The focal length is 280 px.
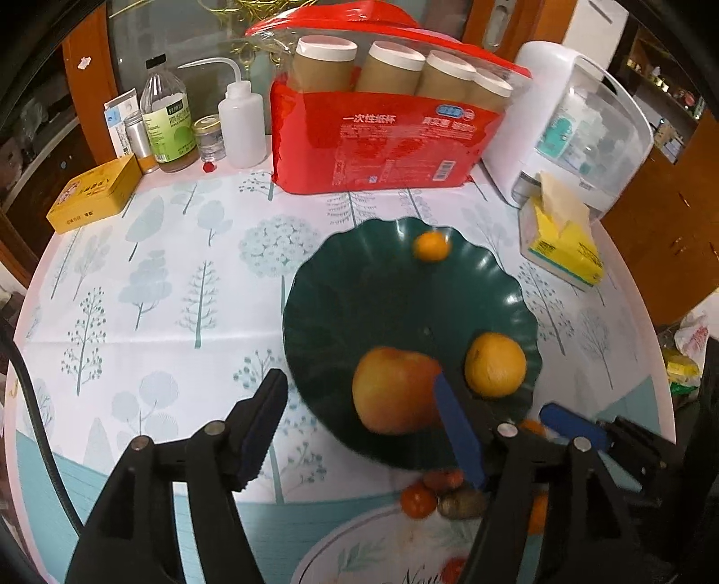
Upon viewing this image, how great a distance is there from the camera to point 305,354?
204 millimetres

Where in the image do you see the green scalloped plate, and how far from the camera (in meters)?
(360, 279), 0.259 meters

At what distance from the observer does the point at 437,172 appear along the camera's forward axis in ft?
1.08

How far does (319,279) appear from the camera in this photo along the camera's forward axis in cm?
23.9

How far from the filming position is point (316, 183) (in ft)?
0.99

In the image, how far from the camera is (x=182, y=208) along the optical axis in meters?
0.29

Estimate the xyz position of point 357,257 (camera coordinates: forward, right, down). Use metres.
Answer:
(0.263, 0.000, -0.046)

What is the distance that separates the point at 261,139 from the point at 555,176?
41.6cm

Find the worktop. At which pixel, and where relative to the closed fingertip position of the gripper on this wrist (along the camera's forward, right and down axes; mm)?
[157, 292], offset (101, -206, -47)

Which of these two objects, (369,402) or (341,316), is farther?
(341,316)

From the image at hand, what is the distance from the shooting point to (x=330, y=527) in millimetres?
160

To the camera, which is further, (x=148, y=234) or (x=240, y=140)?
(x=240, y=140)

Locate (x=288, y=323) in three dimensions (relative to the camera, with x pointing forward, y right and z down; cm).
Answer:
(20.9, -5.4, 1.4)

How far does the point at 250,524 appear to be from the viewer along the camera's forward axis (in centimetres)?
15.0

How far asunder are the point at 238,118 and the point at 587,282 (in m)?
0.53

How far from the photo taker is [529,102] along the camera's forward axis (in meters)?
0.24

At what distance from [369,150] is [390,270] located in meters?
0.14

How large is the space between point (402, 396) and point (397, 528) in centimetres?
12.2

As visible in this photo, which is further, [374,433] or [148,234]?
[148,234]
